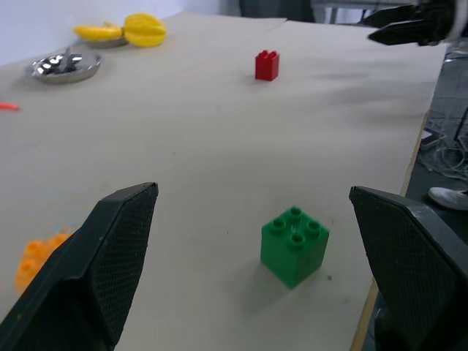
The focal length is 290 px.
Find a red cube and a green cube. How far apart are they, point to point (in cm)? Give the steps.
Red cube: at (267, 61), depth ≈ 45.7 cm
Green cube: at (295, 239), depth ≈ 18.1 cm
Offset across the image ≈ 22.3 cm
Depth offset = 45.7 - 18.1 = 27.6 cm
Straight-line distance = √(offset across the image² + depth offset²) = √(22.3² + 27.6²) = 35.5 cm
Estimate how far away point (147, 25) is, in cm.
65.4
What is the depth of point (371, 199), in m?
0.090
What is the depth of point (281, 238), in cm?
18.2
